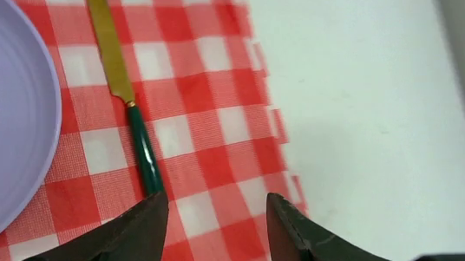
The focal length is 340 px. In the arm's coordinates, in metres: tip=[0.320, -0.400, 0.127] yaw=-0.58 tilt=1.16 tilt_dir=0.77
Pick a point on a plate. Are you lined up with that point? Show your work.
Plate: pixel (8, 94)
Spot straight below the gripper: (159, 216)
Gap right in the image ≈ -0.103 m
Gap up in the image ≈ 0.075 m
Image right, in the arm's axes = (cos(yaw), sin(yaw)) = (cos(-0.58), sin(-0.58)) = (0.836, -0.548)
Image up, in the arm's axes = (-sin(yaw), cos(yaw)) = (0.548, 0.836)
Move = gap right * image right + gap up * image up = -0.103 * (0.836, -0.548) + 0.075 * (0.548, 0.836) = (-0.045, 0.119) m
Goal = tip + move = (0.320, -0.400) + (-0.045, 0.119) = (0.275, -0.281) m
Distance to move = sqrt((-0.045)^2 + 0.119^2) = 0.127 m
Lined up (within 0.02 m)? 0.127 >= 0.02, so no
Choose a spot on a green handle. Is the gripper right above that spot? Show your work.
Green handle: pixel (150, 173)
Spot straight below the gripper: (159, 216)
Gap right in the image ≈ -0.008 m
Gap up in the image ≈ 0.031 m
Image right, in the arm's axes = (cos(yaw), sin(yaw)) = (cos(-0.58), sin(-0.58)) = (0.836, -0.548)
Image up, in the arm's axes = (-sin(yaw), cos(yaw)) = (0.548, 0.836)
Move = gap right * image right + gap up * image up = -0.008 * (0.836, -0.548) + 0.031 * (0.548, 0.836) = (0.010, 0.030) m
Goal = tip + move = (0.320, -0.400) + (0.010, 0.030) = (0.330, -0.370) m
Distance to move = sqrt(0.010^2 + 0.030^2) = 0.032 m
Lined up (within 0.02 m)? 0.032 >= 0.02, so no
